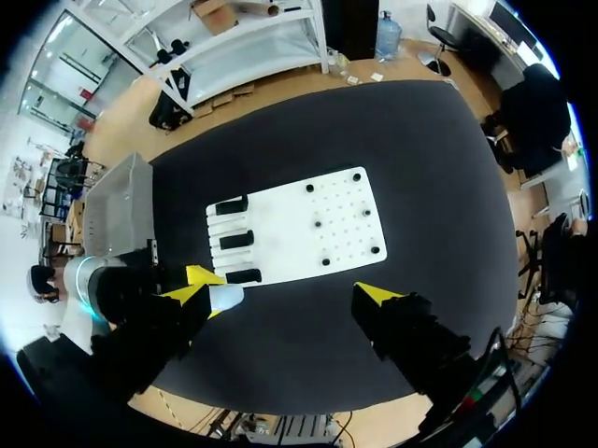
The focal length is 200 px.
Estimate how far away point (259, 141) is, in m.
0.365
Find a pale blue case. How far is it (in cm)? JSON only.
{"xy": [226, 297], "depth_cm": 16.4}
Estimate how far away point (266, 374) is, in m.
0.292
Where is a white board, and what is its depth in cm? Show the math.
Position in the image: (299, 229)
Opposite edges: (282, 185), (305, 278)
Apparent size = sqrt((305 - 282)^2 + (278 - 185)^2) = 96 px
Actual size ≈ 15.9 cm
Depth = focal length * actual size / apparent size = 200 * 15.9 / 96 = 33.1 cm
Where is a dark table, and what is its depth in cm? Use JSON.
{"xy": [430, 187], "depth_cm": 28.6}
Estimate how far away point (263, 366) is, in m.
0.297
